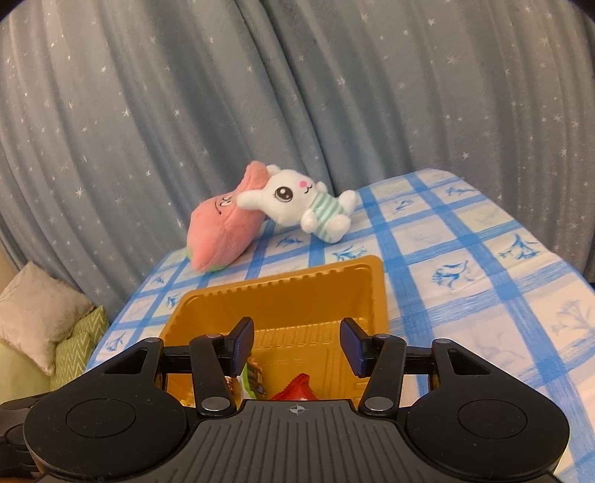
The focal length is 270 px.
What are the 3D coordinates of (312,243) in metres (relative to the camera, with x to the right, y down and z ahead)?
(0.029, -0.024, 0.502)

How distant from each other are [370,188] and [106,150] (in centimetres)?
76.4

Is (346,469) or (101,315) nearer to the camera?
(346,469)

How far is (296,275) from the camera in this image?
1.008 feet

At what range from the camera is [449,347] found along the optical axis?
78 mm

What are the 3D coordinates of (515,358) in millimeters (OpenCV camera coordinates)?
(201, 93, 184)

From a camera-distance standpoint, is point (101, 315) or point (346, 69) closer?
point (346, 69)

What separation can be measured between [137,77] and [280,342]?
2.445ft

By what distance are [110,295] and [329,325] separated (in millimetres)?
1075

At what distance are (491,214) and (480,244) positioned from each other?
0.084 meters

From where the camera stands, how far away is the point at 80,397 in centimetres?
4.6

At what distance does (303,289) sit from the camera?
30.9 cm

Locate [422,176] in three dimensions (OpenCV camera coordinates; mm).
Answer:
(291, -188, 579)

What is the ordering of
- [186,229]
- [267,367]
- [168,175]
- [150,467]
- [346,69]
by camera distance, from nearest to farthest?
1. [150,467]
2. [267,367]
3. [346,69]
4. [168,175]
5. [186,229]

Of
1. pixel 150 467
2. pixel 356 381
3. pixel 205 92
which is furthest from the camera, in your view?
pixel 205 92

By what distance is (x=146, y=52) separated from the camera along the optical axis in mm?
501

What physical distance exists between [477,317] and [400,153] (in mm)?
532

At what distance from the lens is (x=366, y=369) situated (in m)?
0.094

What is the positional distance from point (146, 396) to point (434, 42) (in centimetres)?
78.6

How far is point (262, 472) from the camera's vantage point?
3.8 centimetres

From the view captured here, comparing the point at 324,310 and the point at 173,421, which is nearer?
the point at 173,421

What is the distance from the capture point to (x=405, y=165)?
2.175 ft

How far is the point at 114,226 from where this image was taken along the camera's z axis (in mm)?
795
